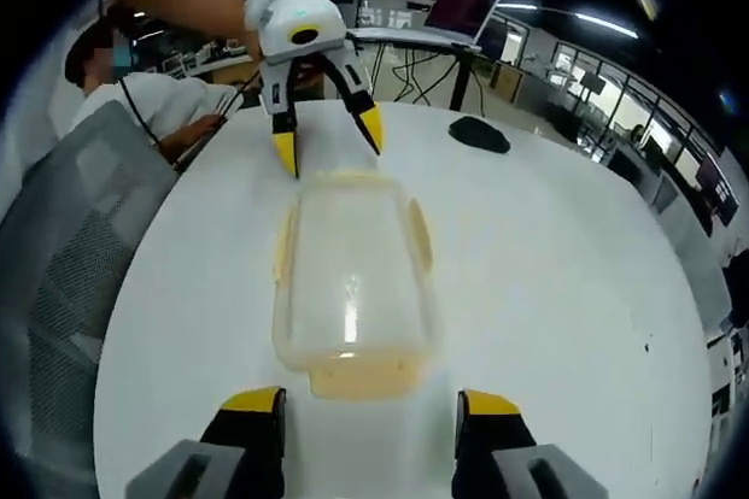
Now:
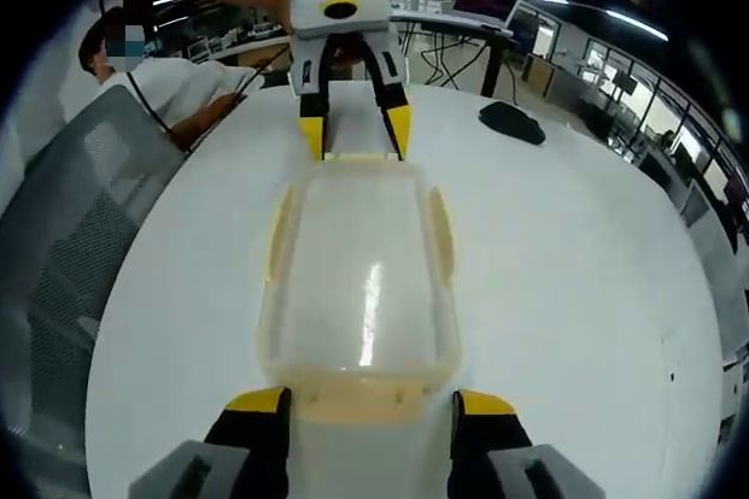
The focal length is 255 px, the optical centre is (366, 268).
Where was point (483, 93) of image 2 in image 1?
[451, 107]
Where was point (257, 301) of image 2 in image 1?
[264, 304]
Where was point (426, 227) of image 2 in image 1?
[407, 233]
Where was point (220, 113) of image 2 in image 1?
[205, 132]
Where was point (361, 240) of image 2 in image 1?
[352, 246]
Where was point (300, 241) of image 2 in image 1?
[299, 250]
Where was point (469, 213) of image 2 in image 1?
[443, 219]
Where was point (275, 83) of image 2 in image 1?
[253, 104]
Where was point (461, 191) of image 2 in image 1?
[435, 200]
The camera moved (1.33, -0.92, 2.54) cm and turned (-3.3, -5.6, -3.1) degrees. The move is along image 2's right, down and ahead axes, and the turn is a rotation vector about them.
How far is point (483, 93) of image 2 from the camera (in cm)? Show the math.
Same point in image 1: (451, 107)
Lens distortion: too large to triangulate
Depth: about 54.4 cm
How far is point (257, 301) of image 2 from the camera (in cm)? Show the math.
Same point in image 1: (264, 304)
Lens distortion: too large to triangulate
Depth: about 14.9 cm
